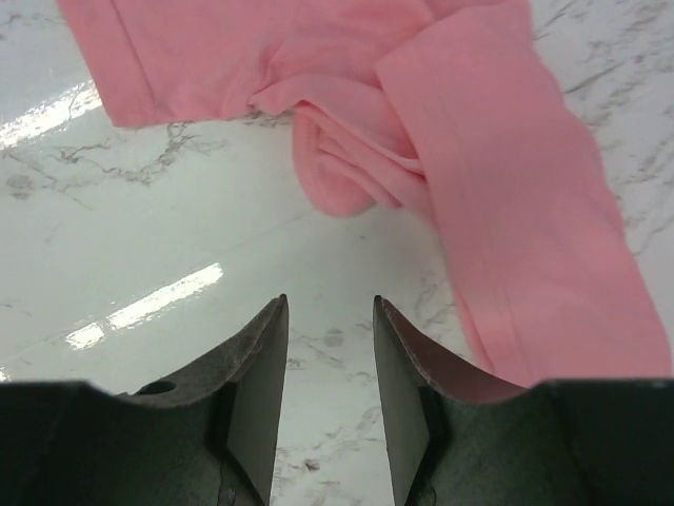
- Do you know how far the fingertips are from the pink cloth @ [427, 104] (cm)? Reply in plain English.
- Close to 11.7 centimetres.
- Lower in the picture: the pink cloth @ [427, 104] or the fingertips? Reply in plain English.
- The fingertips are lower in the picture.
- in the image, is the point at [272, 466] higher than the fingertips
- No.
